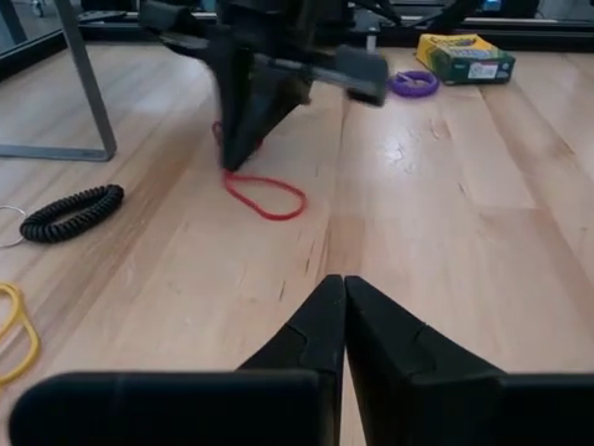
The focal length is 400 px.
(1) Work out how far the spot at (397, 227) is from the camera's viewpoint.
Solution: 24.1 cm
(2) the spot at (261, 183) or the spot at (74, 306) nearer to camera
Solution: the spot at (74, 306)
(3) checking depth order, the spot at (88, 201) or the spot at (67, 366) nearer the camera?
Solution: the spot at (67, 366)
(4) In three-dimensional space, how far apart are the spot at (74, 306) and the spot at (88, 201)?
Solution: 8.6 cm
